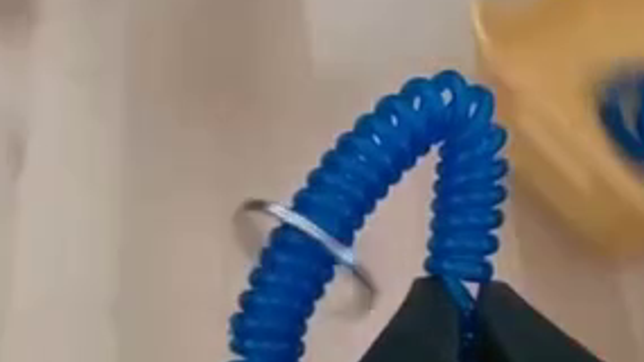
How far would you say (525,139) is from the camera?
0.31 meters

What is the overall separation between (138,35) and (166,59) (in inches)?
0.84

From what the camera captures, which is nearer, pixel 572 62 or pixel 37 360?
pixel 37 360

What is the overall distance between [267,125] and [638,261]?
0.634 feet

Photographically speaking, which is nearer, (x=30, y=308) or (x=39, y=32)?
(x=30, y=308)

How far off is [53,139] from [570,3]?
0.27 meters

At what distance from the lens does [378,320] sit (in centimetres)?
33.0

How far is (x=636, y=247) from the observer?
1.034 ft

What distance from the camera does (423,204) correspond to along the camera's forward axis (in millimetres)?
354

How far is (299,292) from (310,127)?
0.27 meters

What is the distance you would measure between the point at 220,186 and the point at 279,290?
0.847 ft

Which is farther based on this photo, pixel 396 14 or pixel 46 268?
pixel 396 14

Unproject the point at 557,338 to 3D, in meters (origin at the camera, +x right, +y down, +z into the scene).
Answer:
(0.027, 0.018, 0.083)

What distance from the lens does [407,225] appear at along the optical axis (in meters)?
0.35

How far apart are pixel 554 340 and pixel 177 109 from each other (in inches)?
12.33

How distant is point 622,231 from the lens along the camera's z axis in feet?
0.99

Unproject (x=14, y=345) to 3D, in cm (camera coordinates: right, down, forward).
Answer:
(-13.2, 7.1, 32.5)

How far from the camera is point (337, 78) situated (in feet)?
1.26

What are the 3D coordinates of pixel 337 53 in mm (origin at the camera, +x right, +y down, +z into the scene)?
(9, -67, 390)

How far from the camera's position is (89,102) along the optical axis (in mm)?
376

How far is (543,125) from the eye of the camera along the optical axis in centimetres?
29.3
